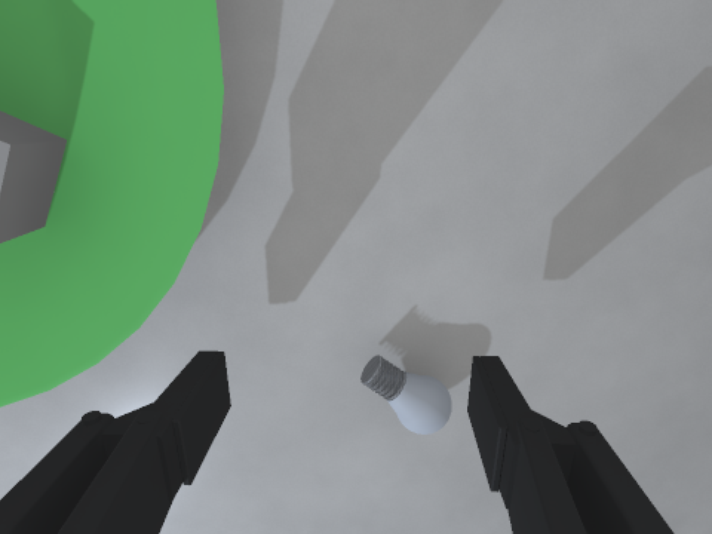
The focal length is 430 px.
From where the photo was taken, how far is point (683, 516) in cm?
22.8

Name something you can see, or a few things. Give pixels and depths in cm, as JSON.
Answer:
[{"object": "bulb", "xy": [410, 395], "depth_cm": 17.4}]

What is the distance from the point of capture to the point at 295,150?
0.526 ft

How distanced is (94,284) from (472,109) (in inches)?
6.02

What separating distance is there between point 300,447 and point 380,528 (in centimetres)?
6.7

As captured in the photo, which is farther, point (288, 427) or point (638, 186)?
point (288, 427)

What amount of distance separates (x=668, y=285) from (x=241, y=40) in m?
0.20

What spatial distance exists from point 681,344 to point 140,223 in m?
0.23

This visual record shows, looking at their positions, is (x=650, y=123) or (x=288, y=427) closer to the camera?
(x=650, y=123)

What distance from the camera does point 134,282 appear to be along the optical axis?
158 millimetres

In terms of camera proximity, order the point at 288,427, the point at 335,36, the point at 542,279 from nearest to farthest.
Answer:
the point at 335,36, the point at 542,279, the point at 288,427

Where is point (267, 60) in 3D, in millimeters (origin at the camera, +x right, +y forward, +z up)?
(-30, 150, 72)

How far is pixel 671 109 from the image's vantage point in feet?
0.52

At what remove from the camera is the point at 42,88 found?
0.487 ft

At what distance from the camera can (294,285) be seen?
0.585 feet

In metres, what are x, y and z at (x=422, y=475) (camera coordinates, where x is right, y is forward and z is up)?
(0.033, 0.214, -0.104)

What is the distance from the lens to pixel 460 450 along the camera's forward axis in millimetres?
209

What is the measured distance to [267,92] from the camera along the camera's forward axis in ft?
0.50
